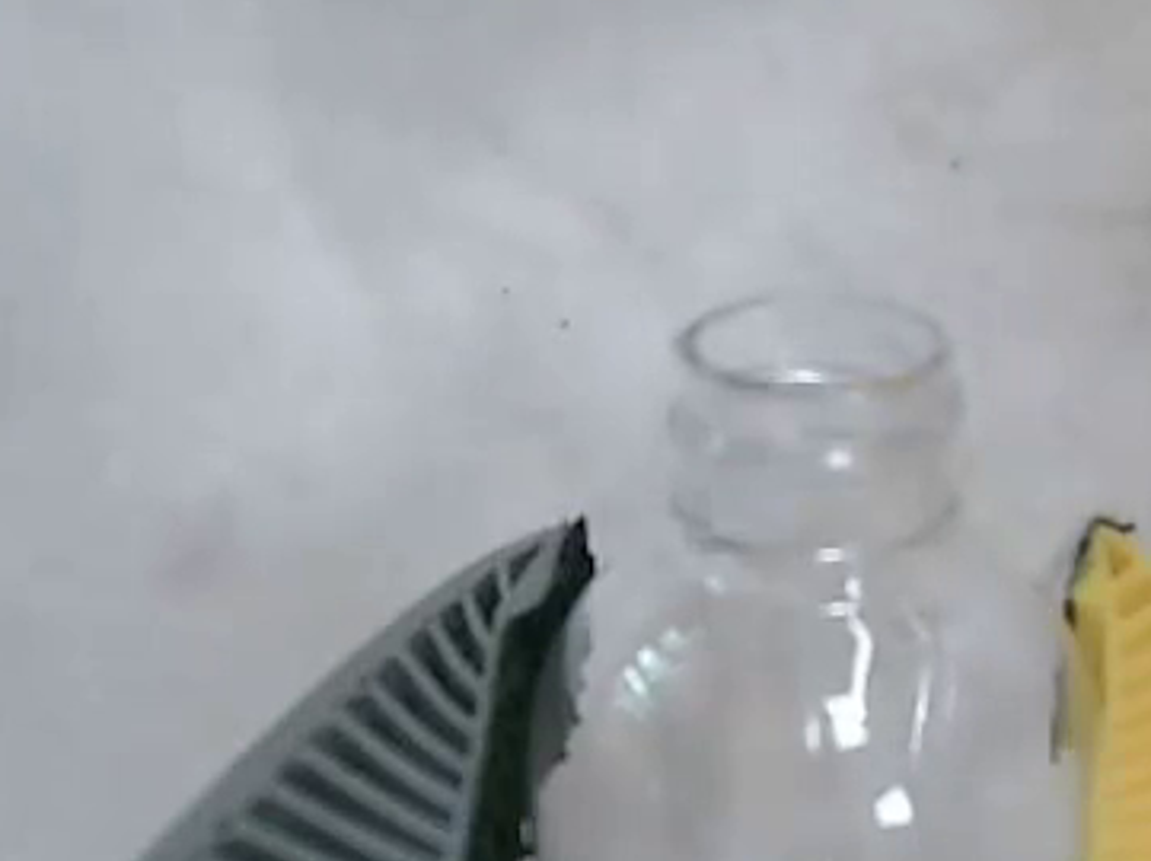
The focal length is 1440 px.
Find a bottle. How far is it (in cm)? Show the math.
Pixel: (811, 805)
Endpoints: (580, 698), (1048, 720)
Span in the image = √((1048 - 580)² + (720 - 698)²) = 469 px
Physical span ≈ 4.0 cm
Depth = focal length × physical span / span in the image = 1440 × 4.0 / 469 = 12.3 cm
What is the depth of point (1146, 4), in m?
0.15
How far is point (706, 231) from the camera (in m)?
0.16
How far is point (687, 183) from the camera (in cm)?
16.1
